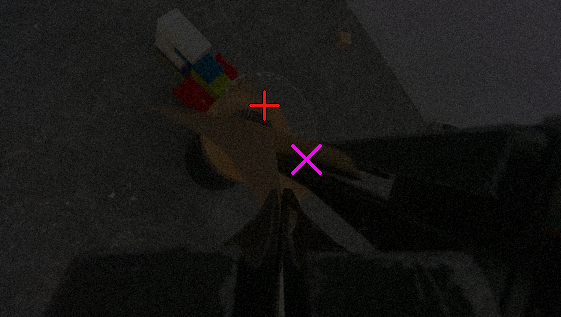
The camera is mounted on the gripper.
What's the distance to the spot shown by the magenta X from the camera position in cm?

About 14.6 cm.

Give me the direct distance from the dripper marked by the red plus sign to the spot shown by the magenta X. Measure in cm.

Roughly 16.9 cm in a straight line.

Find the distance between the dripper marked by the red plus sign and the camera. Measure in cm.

Close to 30.2 cm.

